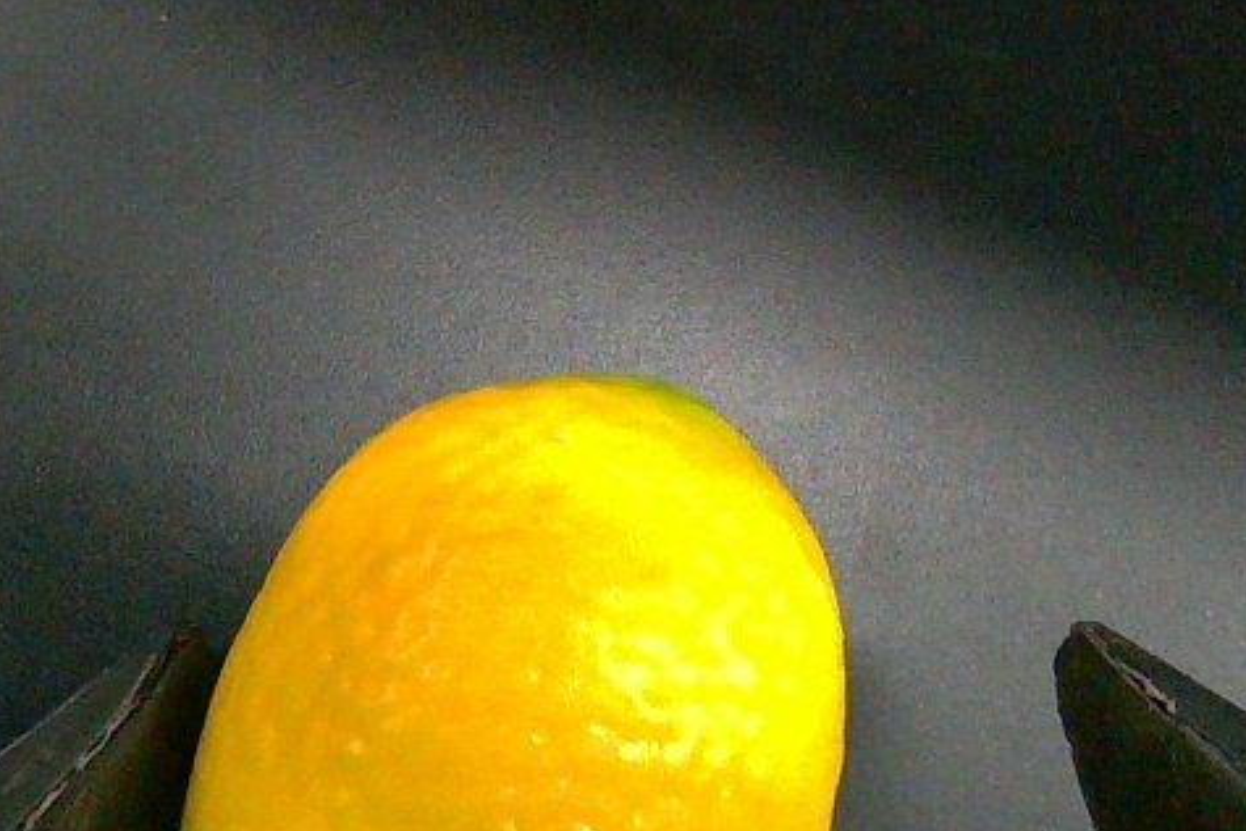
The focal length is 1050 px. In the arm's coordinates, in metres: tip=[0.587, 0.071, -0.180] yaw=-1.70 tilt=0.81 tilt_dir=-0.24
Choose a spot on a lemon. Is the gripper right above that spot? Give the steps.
Lemon: pixel (515, 730)
Going straight down, the gripper lands at: (620, 661)
Gap right in the picture ~ -0.013 m
Gap up in the picture ~ -0.007 m
Picture right, in the arm's axes = (cos(yaw), sin(yaw)) = (cos(-1.70), sin(-1.70)) = (-0.129, -0.992)
Picture up, in the arm's axes = (-sin(yaw), cos(yaw)) = (0.992, -0.129)
Move = gap right * picture right + gap up * picture up = -0.013 * (-0.129, -0.992) + (-0.007) * (0.992, -0.129) = (-0.005, 0.014) m
New position = tip + move = (0.587, 0.071) + (-0.005, 0.014) = (0.582, 0.085) m
Length of the move = sqrt((-0.005)**2 + 0.014**2) = 0.015 m
Lined up (within 0.02 m)? 0.015 < 0.02, so yes
